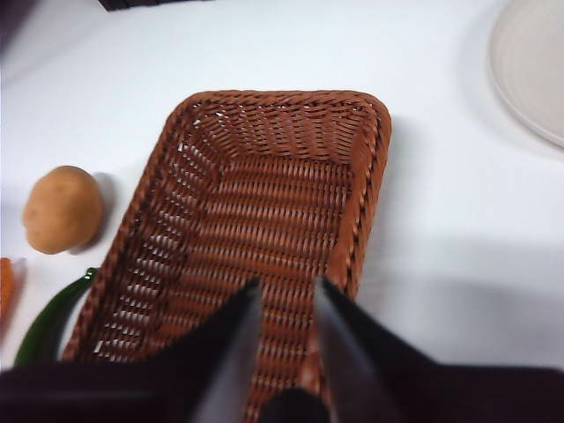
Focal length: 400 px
Operator: Along the gripper's pointing direction, how far is the fingertip plane from the green cucumber at (41, 339)? (in meters) Use a full sentence.
Robot: The approach depth from the fingertips to the green cucumber at (41, 339) is about 0.194m.
Operator: right shift needed to reach the green cucumber at (41, 339)?
Robot: No
Operator: Give the lateral move that would center the gripper on the white plate at (527, 35). (in meters) Use a full sentence.
Robot: The side-to-side move that centers the gripper on the white plate at (527, 35) is 0.201m right.
Operator: Is the basket at (259, 185) to the gripper's left or to its right? Use a full sentence.
Robot: In this image, the basket at (259, 185) sits on the gripper's left.
Operator: left or right of the jaws: the potato at (63, 211)
Use a full sentence.
Robot: To line up with the potato at (63, 211), the gripper must shift left.
